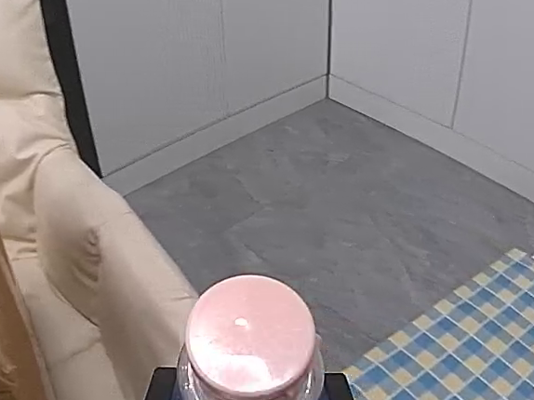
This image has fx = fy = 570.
Width-wise, the pink lid at pixel x=251, y=336 comes in at 0.8 inches.
From the lens, the blue-and-yellow checked cloth at pixel x=515, y=391 is about 15.7 inches away.
From the viewpoint of this photo, the pink lid at pixel x=251, y=336 is 3.6 inches away.
